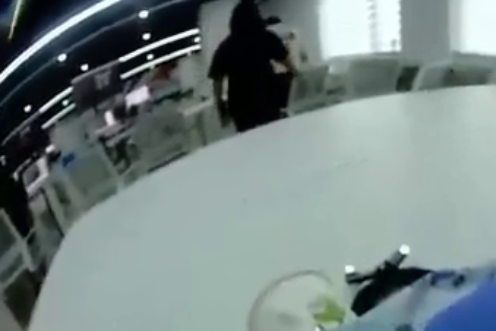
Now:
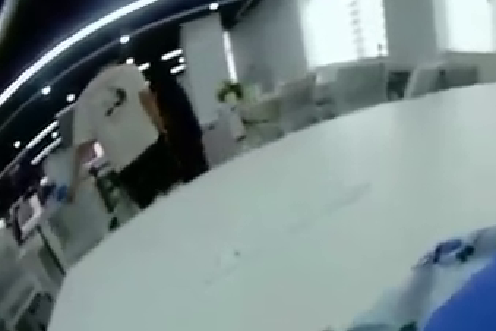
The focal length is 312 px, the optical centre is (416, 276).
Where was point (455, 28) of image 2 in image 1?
[468, 30]
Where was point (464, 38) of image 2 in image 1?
[476, 40]
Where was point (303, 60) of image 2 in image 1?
[318, 49]
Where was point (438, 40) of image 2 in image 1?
[450, 40]
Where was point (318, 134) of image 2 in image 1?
[325, 115]
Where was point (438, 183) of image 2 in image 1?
[428, 159]
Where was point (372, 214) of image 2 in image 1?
[366, 178]
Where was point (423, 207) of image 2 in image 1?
[412, 175]
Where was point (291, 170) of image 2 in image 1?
[298, 142]
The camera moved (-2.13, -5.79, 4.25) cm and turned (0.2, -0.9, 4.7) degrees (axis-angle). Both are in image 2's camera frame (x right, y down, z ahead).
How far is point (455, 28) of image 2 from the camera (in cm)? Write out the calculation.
Same point in image 1: (468, 30)
Lens distortion: too large to triangulate
Estimated depth ≈ 202.3 cm
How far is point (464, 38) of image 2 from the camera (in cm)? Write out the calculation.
Same point in image 1: (476, 40)
Lens distortion: too large to triangulate
Estimated depth ≈ 204.3 cm
